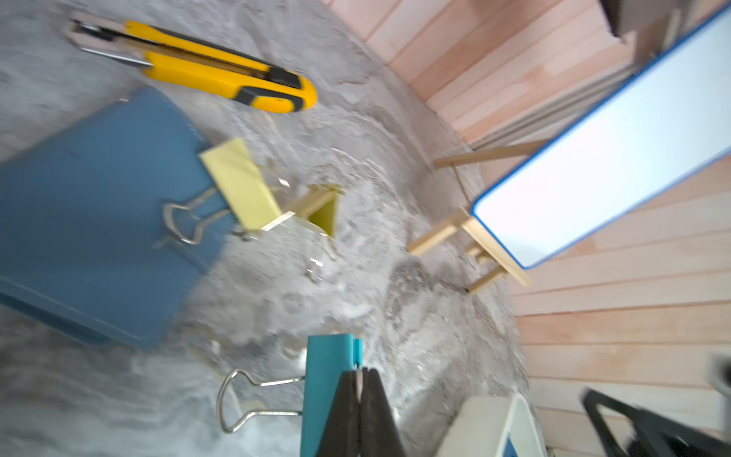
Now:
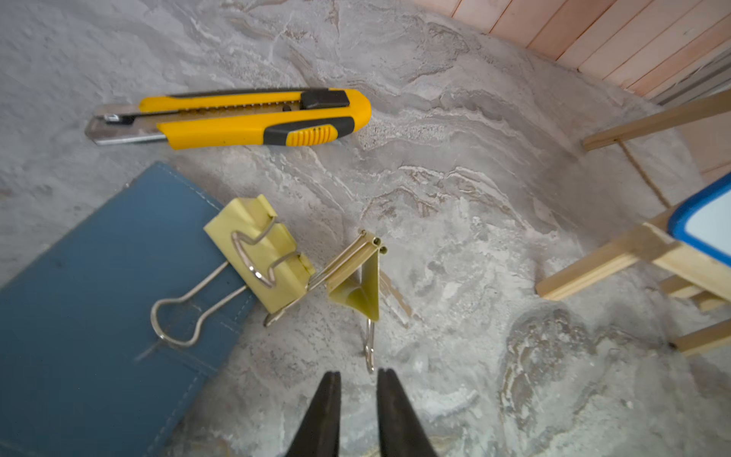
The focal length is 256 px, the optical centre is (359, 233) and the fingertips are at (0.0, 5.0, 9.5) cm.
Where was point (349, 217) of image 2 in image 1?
[297, 176]
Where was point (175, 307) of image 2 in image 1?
[181, 212]
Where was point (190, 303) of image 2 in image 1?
[190, 213]
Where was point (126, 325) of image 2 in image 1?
[135, 220]
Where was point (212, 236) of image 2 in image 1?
[207, 163]
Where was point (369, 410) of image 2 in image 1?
[310, 312]
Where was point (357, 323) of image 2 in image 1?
[302, 253]
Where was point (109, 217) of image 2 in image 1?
[110, 123]
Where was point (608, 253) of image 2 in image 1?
[442, 225]
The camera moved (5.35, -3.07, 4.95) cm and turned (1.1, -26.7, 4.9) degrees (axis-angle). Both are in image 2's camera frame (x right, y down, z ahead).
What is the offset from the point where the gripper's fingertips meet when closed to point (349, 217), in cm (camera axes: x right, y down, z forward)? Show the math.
Same point in image 1: (297, 176)
Lens distortion: small
With the camera's turn undone = (297, 176) rotated by (-1.1, 26.7, -4.9) degrees = (414, 182)
Shift in x = 414 - 349 = 65 px
Pixels from centre = 414 - 359 = 55 px
Depth = (focal length * move right - pixels from centre * move ahead) / shift = (256 * 5.35 - 55 * 4.95) / 65 = (1369.6 - 272.25) / 65 = 1097.35 / 65 = 16.9 cm
Right of the camera = (x - centre x) * depth / focal length = (349 - 359) * 16.9 / 256 = -0.7 cm
Down from the camera = (y - centre y) * depth / focal length = (217 - 233) * 16.9 / 256 = -1.1 cm
From the fingertips = (right, down, depth) - fingertips = (-0.7, -1.1, 16.9) - (0.0, 5.0, 9.5) = (-0.7, -6.1, 7.4) cm
Would closing now pinch that exact spot? no
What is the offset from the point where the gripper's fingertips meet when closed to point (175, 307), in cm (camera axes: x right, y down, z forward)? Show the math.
Same point in image 1: (181, 212)
Lens distortion: small
With the camera's turn undone = (181, 212) rotated by (-1.1, 26.7, -4.9) degrees = (322, 228)
Shift in x = 322 - 175 = 147 px
Pixels from centre = 322 - 359 = -37 px
Depth = (focal length * move right - pixels from centre * move ahead) / shift = (256 * 5.35 - (-37) * 4.95) / 147 = (1369.6 - (-183.15)) / 147 = 1552.75 / 147 = 10.6 cm
Right of the camera: about -7.6 cm
Down from the camera: about 2.8 cm
From the fingertips = (right, down, depth) - fingertips = (-7.6, 2.8, 10.6) - (0.0, 5.0, 9.5) = (-7.6, -2.2, 1.1) cm
Would closing now pinch that exact spot? no
